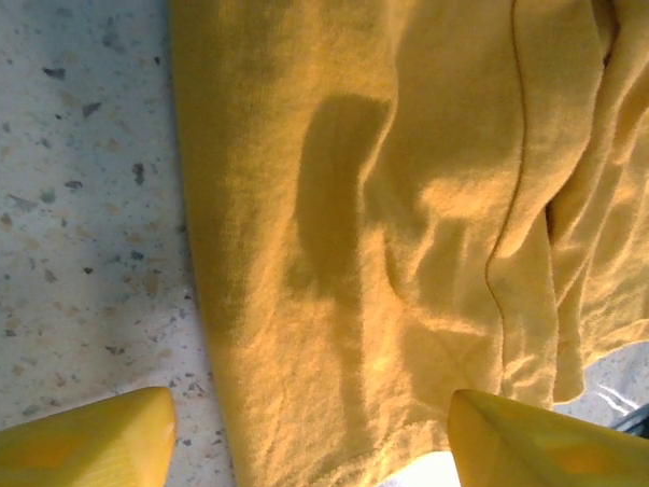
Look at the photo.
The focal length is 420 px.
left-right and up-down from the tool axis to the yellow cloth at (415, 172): 3 centimeters right, then 4 centimeters up
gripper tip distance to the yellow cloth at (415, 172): 6 centimeters
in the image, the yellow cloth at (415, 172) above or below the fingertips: above
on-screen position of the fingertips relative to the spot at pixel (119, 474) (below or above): above
